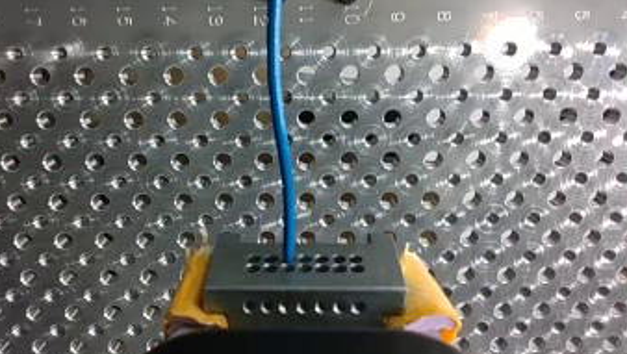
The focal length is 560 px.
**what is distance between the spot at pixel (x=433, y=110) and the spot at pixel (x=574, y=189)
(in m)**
0.08 m

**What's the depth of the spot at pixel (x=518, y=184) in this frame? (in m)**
0.27 m

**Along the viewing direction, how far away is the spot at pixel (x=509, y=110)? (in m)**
0.26 m

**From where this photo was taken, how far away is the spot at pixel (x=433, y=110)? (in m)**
0.26 m

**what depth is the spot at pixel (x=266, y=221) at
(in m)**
0.27 m

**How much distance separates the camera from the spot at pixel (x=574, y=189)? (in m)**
0.27 m

